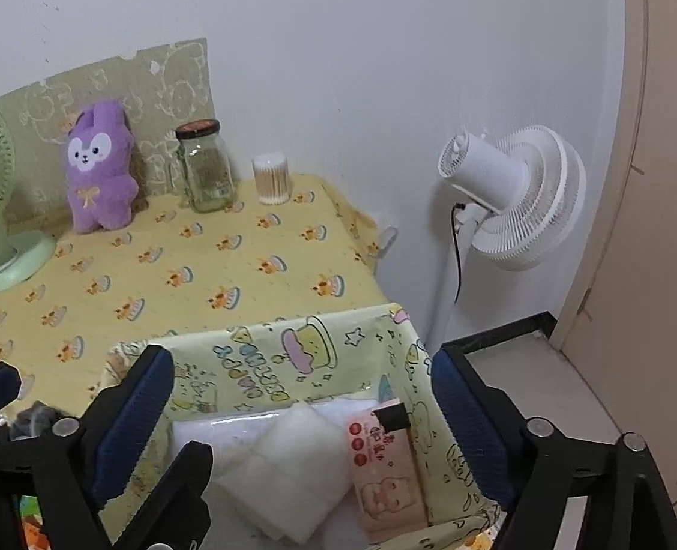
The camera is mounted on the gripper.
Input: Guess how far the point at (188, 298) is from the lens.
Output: 39.8cm
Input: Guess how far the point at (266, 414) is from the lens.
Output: 26.2cm
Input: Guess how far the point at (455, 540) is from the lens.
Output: 12.4cm
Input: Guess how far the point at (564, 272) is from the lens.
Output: 109.9cm
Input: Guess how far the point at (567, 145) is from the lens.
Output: 55.1cm
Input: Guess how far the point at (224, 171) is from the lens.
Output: 54.3cm
